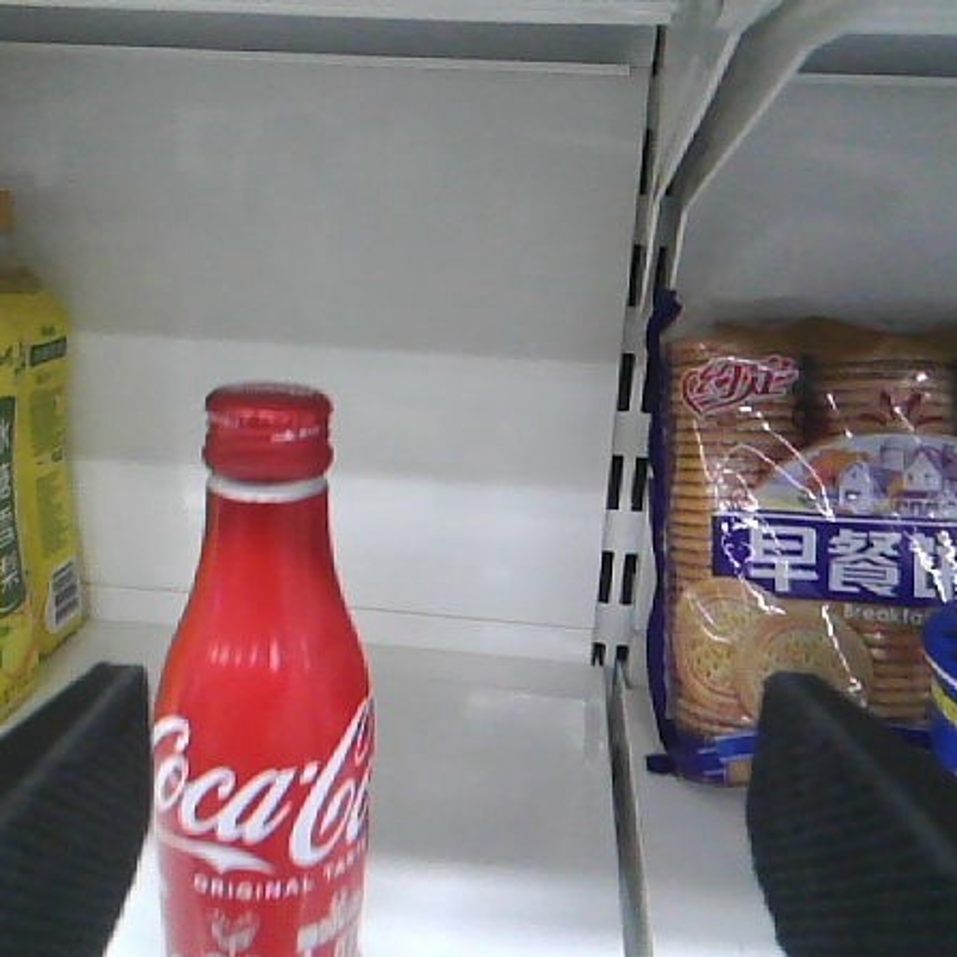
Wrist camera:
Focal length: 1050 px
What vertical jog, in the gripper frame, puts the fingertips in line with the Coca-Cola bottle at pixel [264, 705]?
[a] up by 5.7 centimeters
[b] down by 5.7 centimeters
b
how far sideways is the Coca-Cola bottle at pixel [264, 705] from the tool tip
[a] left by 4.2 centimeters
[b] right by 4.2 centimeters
a
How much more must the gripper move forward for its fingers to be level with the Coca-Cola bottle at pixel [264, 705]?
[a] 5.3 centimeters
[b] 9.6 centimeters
b
